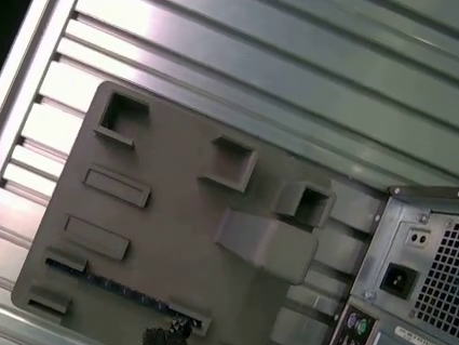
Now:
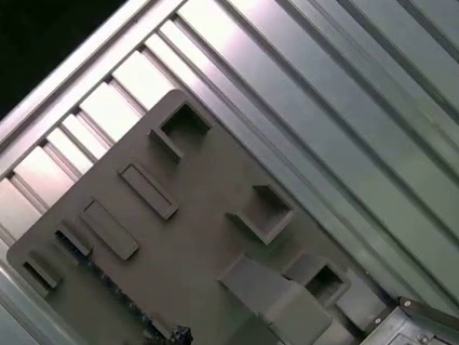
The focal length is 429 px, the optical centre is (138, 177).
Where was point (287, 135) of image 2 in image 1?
[225, 81]
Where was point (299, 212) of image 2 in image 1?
[264, 148]
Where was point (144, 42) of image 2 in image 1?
[56, 50]
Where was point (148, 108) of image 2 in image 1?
[85, 111]
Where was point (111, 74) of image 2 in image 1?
[39, 92]
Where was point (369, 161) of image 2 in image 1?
[311, 73]
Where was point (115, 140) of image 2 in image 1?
[67, 152]
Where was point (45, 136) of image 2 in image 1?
[2, 176]
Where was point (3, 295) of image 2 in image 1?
[25, 338]
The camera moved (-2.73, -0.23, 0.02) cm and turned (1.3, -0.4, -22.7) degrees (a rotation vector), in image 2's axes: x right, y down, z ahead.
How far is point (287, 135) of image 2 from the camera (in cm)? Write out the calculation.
Same point in image 1: (225, 81)
Lens distortion: small
Without the rotation = (225, 81) rotated by (-1.3, 0.4, 22.7) degrees = (256, 132)
Shift in x = 256 - 287 = -31 px
Pixels from centre = 256 - 138 = 118 px
Depth = (focal length * move right - pixels from centre * move ahead) / shift = (429 * (-2.73) - 118 * 0.02) / (-31) = (-1171.17 - 2.36) / (-31) = -1173.53 / (-31) = 37.9 cm
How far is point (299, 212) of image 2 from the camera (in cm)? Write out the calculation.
Same point in image 1: (264, 148)
Lens distortion: small
Without the rotation = (264, 148) rotated by (-1.3, 0.4, 22.7) degrees = (267, 209)
Shift in x = 267 - 299 = -32 px
Pixels from centre = 267 - 138 = 129 px
Depth = (focal length * move right - pixels from centre * move ahead) / shift = (429 * (-2.73) - 129 * 0.02) / (-32) = (-1171.17 - 2.58) / (-32) = -1173.75 / (-32) = 36.7 cm
